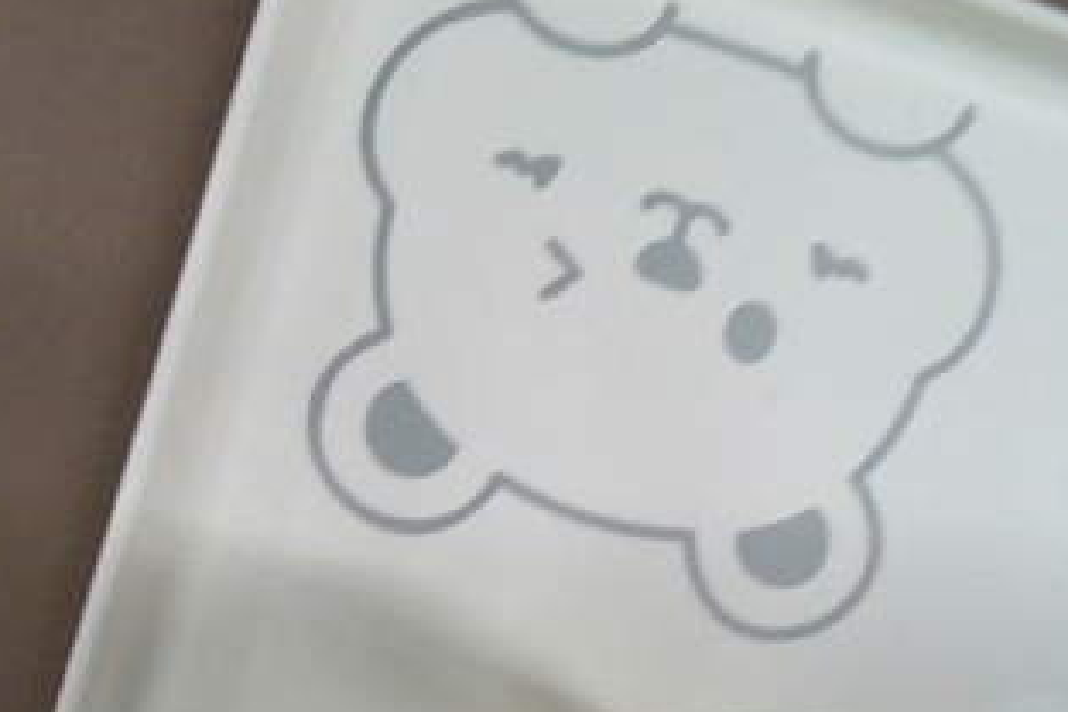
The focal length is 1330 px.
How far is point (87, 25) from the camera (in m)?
0.201
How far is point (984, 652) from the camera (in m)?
0.216
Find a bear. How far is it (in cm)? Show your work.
Location: (655, 306)
Edge pixels: (377, 213), (923, 395)
Apparent size = √((923 − 377)² + (395 − 213)²) = 576 px
Real size ≈ 9.1 cm
Depth = focal length × real size / apparent size = 1330 × 9.1 / 576 = 21.0 cm
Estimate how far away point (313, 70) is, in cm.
19.9
